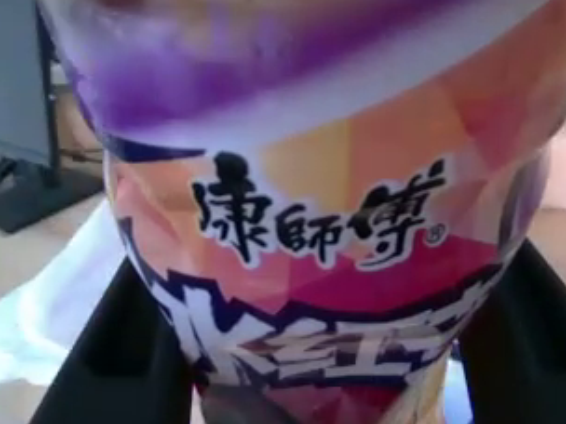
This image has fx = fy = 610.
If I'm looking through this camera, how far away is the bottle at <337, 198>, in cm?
6 centimeters.
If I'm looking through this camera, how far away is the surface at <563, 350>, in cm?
9 centimeters.
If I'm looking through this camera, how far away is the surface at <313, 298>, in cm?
7 centimeters.
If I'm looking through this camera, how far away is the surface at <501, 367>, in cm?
9 centimeters.
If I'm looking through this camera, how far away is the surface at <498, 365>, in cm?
9 centimeters.
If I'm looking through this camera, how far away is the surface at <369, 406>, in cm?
9 centimeters.
